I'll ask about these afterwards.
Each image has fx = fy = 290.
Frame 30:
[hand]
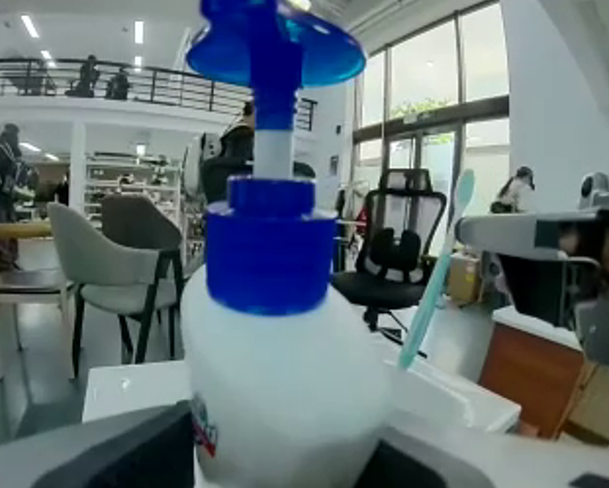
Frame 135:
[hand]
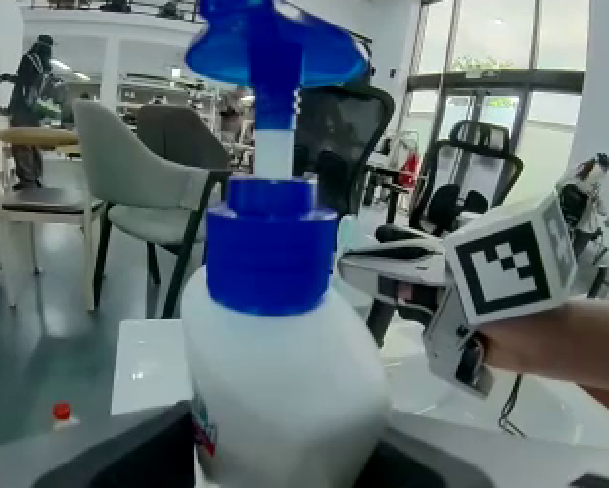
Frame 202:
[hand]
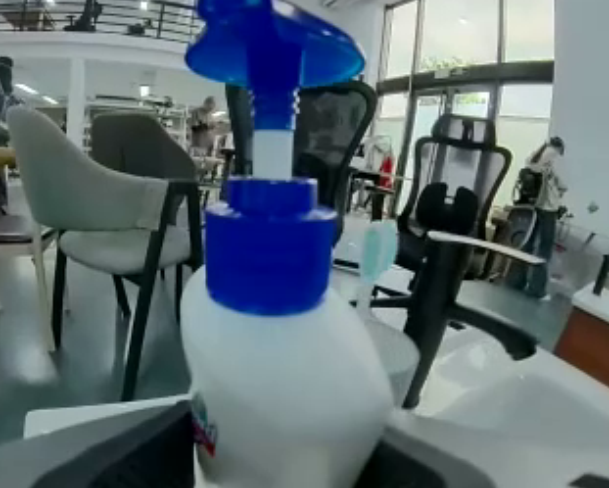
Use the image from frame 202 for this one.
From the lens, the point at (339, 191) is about 1.16 metres away.
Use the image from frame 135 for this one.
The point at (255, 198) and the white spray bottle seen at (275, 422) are 0.05 metres apart.
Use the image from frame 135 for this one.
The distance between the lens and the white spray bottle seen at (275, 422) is 0.06 metres.
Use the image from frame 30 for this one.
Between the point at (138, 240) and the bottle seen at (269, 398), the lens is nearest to the bottle seen at (269, 398).
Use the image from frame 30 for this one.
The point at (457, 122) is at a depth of 4.25 metres.
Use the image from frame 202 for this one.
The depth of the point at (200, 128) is 4.21 metres.
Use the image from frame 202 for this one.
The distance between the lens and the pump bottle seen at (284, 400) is 0.06 metres.
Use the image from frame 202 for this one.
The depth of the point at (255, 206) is 0.07 metres.
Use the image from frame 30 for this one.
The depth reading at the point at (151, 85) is 4.90 metres.
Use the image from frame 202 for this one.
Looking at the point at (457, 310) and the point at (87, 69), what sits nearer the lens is the point at (457, 310).
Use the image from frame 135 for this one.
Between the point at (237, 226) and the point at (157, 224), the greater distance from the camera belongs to the point at (157, 224).
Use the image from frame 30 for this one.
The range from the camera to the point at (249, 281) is 0.07 metres.
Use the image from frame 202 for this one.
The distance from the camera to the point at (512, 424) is 0.32 metres.
